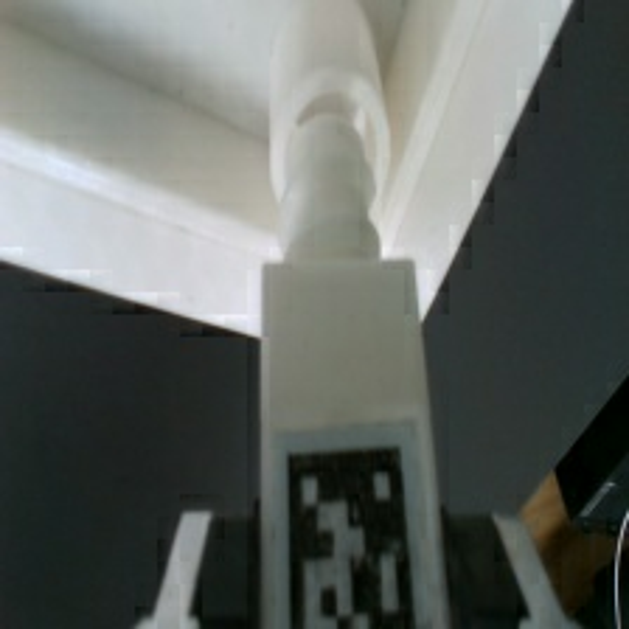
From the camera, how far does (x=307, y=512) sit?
0.071m

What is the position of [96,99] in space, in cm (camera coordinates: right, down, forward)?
(-6.5, -3.4, 13.0)

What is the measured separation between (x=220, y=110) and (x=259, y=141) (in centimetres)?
1.4

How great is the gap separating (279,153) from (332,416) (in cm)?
4.4

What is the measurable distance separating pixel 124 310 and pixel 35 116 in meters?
0.068

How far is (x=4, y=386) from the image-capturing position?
0.628 ft

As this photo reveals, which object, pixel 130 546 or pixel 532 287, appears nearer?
pixel 532 287

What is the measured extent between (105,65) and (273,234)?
57 millimetres

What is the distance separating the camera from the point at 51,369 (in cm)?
19.0

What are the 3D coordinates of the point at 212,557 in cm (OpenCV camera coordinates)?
(-1.8, 2.4, 7.5)

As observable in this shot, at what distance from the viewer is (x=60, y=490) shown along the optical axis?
0.229m

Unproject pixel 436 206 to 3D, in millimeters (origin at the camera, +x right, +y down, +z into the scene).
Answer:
(36, -18, 134)

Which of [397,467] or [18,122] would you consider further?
[18,122]

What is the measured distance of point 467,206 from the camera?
13.5 centimetres

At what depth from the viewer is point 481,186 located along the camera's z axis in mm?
133

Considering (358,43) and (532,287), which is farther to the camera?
(532,287)

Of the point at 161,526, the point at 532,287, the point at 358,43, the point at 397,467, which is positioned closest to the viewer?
the point at 397,467

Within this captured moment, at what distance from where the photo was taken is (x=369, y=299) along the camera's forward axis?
0.257 feet

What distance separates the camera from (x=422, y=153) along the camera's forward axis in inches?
4.96

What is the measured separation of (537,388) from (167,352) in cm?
18.5

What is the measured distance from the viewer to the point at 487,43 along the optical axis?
0.113m

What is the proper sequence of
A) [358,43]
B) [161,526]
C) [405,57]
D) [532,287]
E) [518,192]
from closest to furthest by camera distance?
[358,43]
[405,57]
[518,192]
[532,287]
[161,526]

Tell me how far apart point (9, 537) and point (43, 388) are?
0.086m
